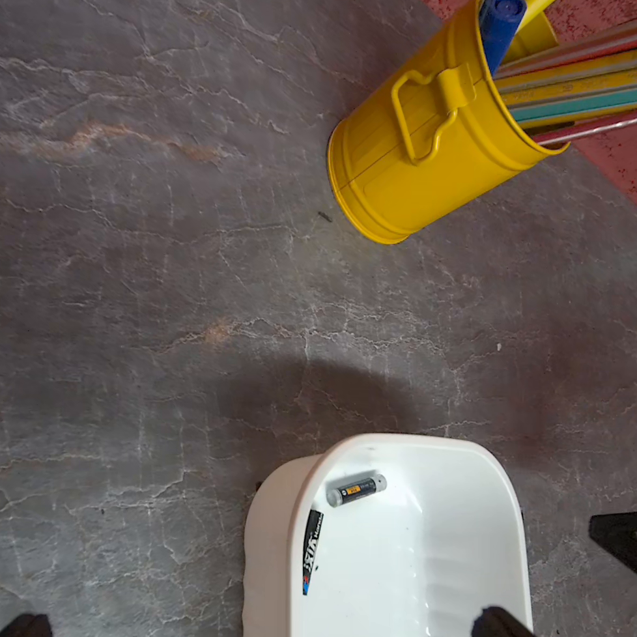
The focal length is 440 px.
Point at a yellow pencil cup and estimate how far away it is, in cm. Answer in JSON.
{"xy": [432, 143], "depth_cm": 23.6}
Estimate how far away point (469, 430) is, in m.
0.35
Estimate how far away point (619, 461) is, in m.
0.47
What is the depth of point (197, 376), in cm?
23.4
